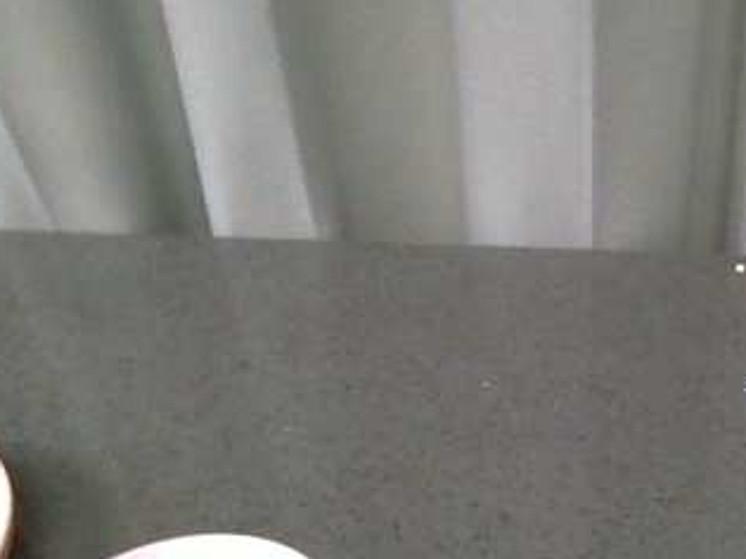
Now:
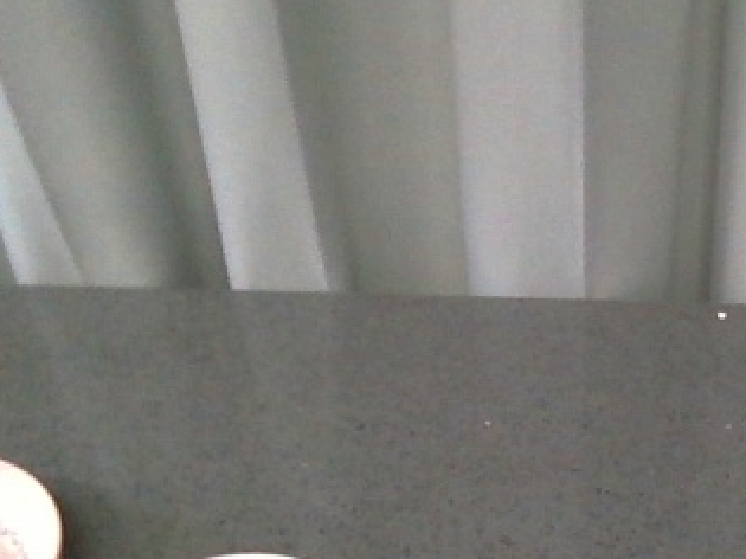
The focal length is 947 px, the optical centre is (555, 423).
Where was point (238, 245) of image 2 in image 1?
[219, 187]
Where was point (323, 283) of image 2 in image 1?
[310, 229]
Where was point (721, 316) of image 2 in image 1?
[739, 269]
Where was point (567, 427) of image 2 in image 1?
[572, 390]
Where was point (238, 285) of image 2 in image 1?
[219, 230]
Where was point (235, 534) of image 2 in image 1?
[208, 505]
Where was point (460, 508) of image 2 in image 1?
[455, 478]
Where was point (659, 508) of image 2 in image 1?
[673, 480]
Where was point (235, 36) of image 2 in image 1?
out of view
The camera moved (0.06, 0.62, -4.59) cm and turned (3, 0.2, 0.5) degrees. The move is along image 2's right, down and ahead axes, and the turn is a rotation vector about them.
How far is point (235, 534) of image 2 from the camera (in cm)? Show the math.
Same point in image 1: (208, 505)
Lens distortion: small
Corrected for the turn = (208, 505) rotated by (-3, -0.2, -0.5) degrees = (203, 558)
Disparity in x = 203 - 235 = -32 px
Pixels from centre = 203 - 555 = -352 px
Depth = (focal length × move right - pixels from centre × move ahead) / disparity = (947 × 0.06 - (-352) × (-4.59)) / (-32) = (56.82 - 1615.68) / (-32) = -1558.86 / (-32) = 48.7 cm
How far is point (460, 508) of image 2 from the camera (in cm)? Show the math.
Same point in image 1: (455, 478)
Lens distortion: small
Corrected for the turn = (455, 478) rotated by (-3, -0.2, -0.5) degrees = (452, 529)
Disparity in y = 529 - 508 = 21 px
Pixels from centre = 529 - 423 = 106 px
Depth = (focal length × move down - pixels from centre × move ahead) / disparity = (947 × 0.62 - 106 × (-4.59)) / 21 = (587.14 - (-486.54)) / 21 = 1073.68 / 21 = 51.1 cm
